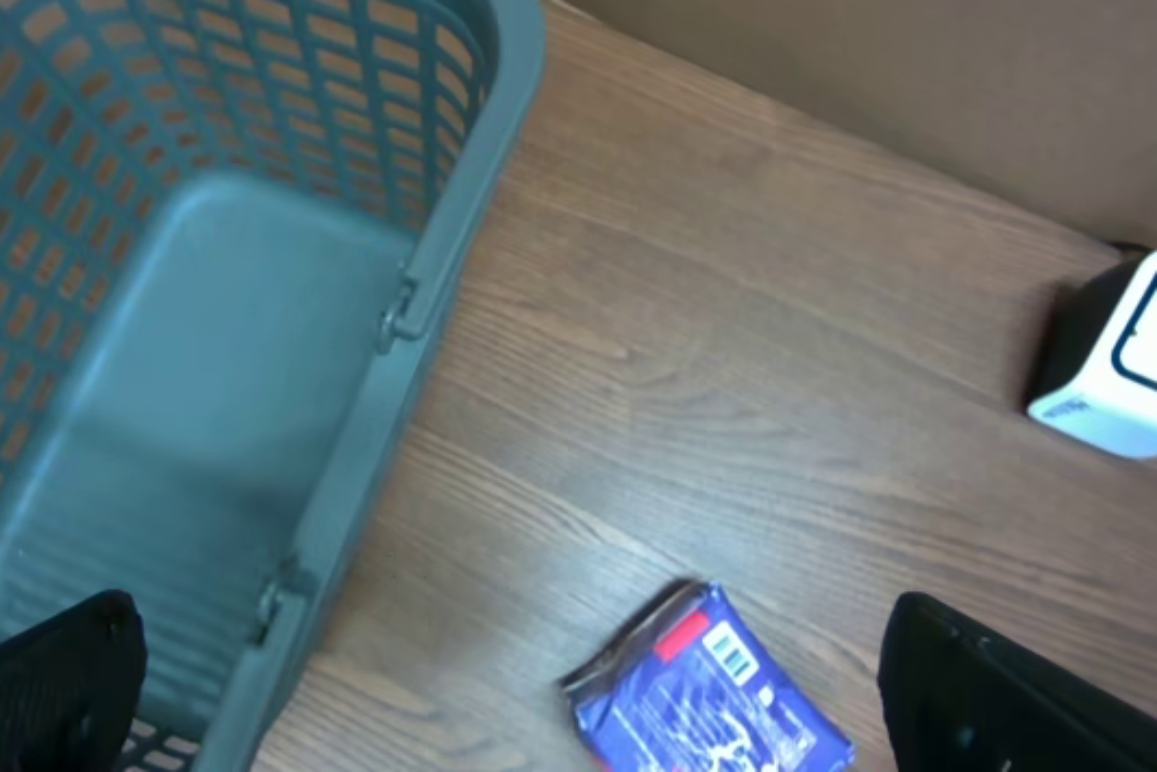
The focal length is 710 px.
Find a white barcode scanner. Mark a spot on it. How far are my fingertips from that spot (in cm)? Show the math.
Where the fingertips would meet: at (494, 633), depth: about 9.5 cm
White barcode scanner: at (1114, 372), depth: about 46.5 cm
Ahead = object depth - fingertip depth = 46.5 - 9.5 = 37.0 cm
Right of the fingertips: about 40.9 cm
Down from the fingertips: about -4.1 cm
Total distance = sqrt(ahead^2 + right^2 + down^2) = sqrt(37.0^2 + 40.9^2 + (-4.1)^2) = 55.3 cm
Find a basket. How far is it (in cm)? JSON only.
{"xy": [146, 185], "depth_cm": 50.0}
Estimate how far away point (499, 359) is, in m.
0.53
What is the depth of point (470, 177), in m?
0.22
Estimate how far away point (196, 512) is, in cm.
48.3
